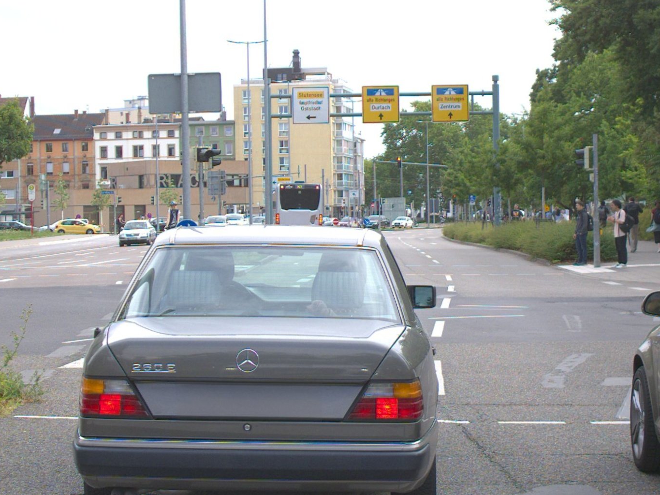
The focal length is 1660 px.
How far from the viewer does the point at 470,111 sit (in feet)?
255

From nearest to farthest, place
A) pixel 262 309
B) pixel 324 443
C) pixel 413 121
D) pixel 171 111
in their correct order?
1. pixel 324 443
2. pixel 262 309
3. pixel 171 111
4. pixel 413 121

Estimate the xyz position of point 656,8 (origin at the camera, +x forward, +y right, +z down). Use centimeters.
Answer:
(6356, 1246, -908)

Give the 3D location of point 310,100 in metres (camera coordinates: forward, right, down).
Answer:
(77.32, -0.93, -6.83)

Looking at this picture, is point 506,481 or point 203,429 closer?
point 203,429

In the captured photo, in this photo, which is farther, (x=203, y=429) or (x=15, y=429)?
(x=15, y=429)

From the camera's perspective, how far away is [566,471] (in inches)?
394

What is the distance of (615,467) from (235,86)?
30008 mm

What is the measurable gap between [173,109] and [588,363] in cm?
2429

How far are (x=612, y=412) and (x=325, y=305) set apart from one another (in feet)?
18.5

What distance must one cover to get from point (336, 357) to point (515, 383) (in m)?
8.16

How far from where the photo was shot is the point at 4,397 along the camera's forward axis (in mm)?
12479

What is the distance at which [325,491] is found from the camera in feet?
22.2

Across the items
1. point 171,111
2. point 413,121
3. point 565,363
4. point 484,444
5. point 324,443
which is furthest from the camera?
point 413,121

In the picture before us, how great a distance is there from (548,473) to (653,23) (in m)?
55.8

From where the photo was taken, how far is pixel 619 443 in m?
11.3

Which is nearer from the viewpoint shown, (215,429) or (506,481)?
(215,429)

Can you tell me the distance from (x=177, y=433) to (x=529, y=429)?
542cm

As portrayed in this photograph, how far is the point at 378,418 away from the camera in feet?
21.3

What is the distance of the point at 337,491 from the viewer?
6.75 m

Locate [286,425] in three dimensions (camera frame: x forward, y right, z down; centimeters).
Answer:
(678, -18, 72)

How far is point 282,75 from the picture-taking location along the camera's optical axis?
72.2m

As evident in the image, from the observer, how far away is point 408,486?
22.2 ft
